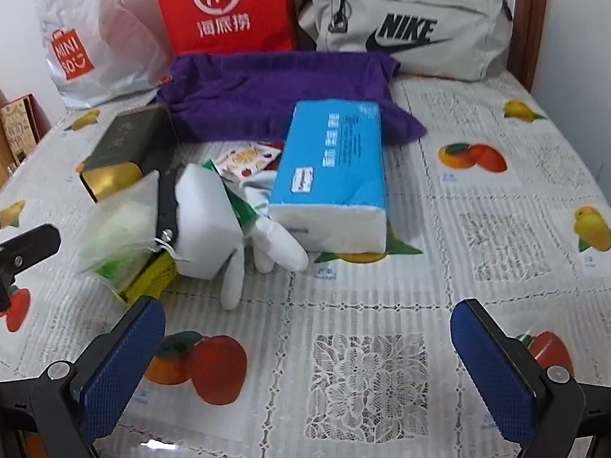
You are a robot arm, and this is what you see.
width of the blue tissue pack in scene:
8.4 cm
measured depth of the blue tissue pack:
24.8 cm
